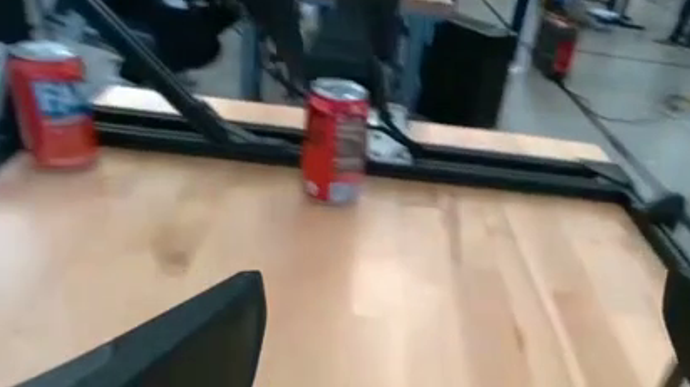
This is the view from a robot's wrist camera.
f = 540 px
Prompt: How much further from the camera does the point at (447, 87) appear to be than the point at (391, 335)? Answer in metres.
Response: approximately 2.2 metres

Prompt: Tell me how far into the scene the point at (670, 15) sits, measured from the camera. Answer in metres.
Response: approximately 4.9 metres

Prompt: depth of the point at (605, 109)
Answer in metres.
Response: approximately 3.6 metres

Prompt: Tell me if the point at (320, 340) is nearer to the camera than 0.7 metres.
Response: yes

Prompt: How far into the scene is the point at (503, 77), counting from the camera? Answer in metres.
Response: approximately 2.7 metres

